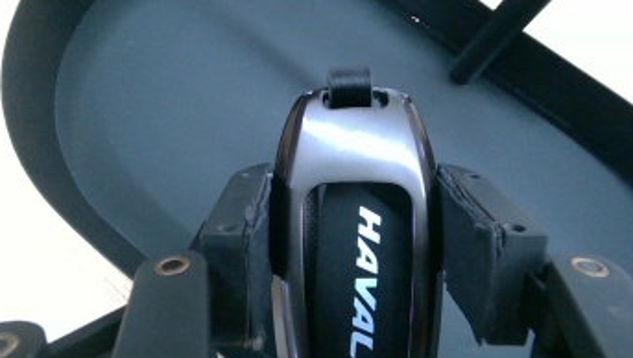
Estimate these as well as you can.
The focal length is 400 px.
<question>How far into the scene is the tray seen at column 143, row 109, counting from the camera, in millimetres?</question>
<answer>167 millimetres.</answer>
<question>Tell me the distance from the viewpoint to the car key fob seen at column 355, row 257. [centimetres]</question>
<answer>Roughly 8.7 centimetres.</answer>
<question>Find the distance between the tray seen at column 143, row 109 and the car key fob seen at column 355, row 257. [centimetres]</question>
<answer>It's about 12.3 centimetres.</answer>
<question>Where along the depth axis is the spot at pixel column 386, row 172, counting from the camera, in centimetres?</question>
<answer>8.8 centimetres from the camera.</answer>
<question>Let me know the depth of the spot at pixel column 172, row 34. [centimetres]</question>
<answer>Close to 17.5 centimetres.</answer>
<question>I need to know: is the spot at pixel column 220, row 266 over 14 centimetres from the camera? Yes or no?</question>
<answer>no</answer>
